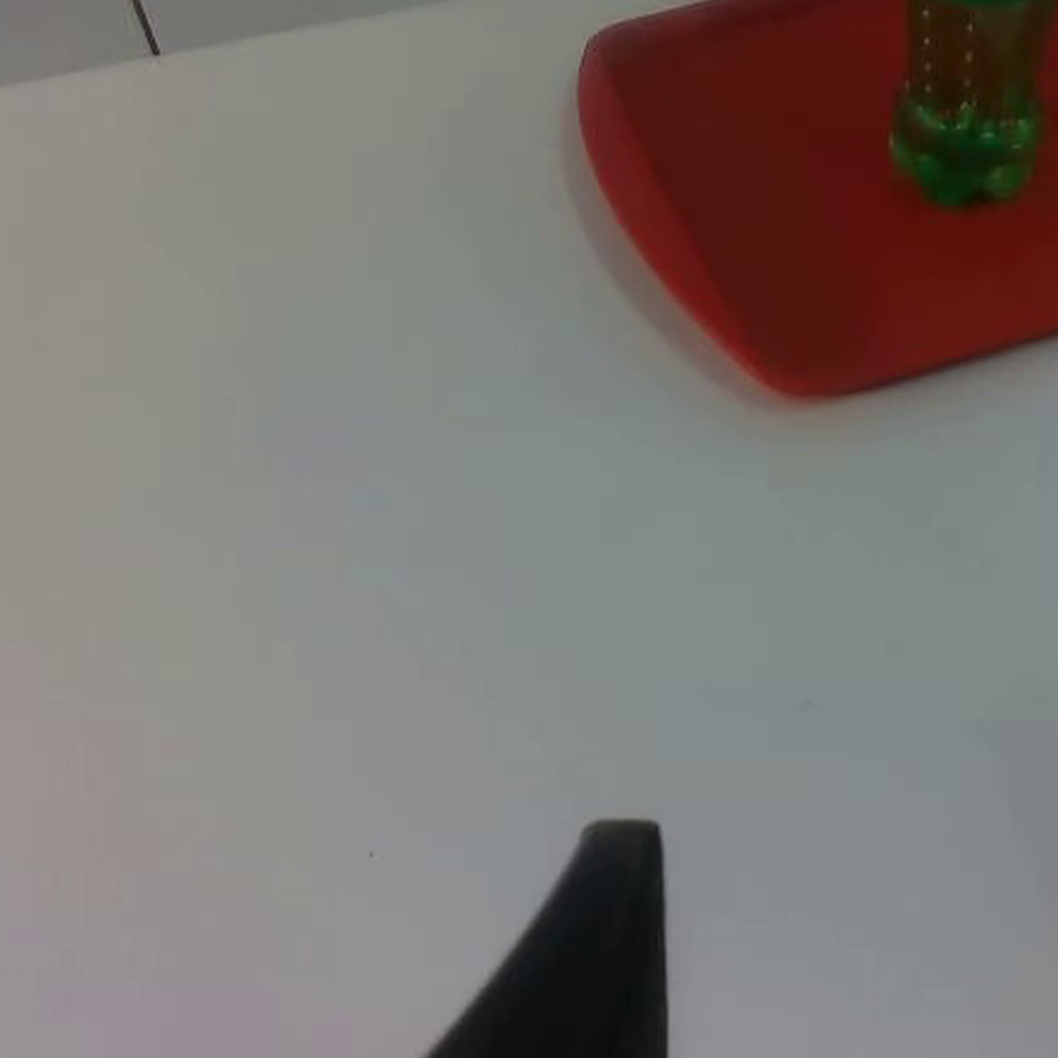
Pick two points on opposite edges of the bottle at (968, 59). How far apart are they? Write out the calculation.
Physical size ≈ 5.0 cm
Edges: (909, 56), (1039, 64)
Size in the image = √((1039 - 909)² + (64 - 56)²) = 130 px
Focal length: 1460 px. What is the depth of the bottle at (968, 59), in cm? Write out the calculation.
Depth = focal length × physical size / size in the image = 1460 × 5.0 / 130 = 56.2 cm
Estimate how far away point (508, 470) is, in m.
0.529
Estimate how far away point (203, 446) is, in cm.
54.2
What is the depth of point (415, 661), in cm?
47.8
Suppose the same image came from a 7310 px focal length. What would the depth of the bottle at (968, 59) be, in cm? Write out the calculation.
Depth = focal length × physical size / size in the image = 7310 × 5.0 / 130 = 281.2 cm
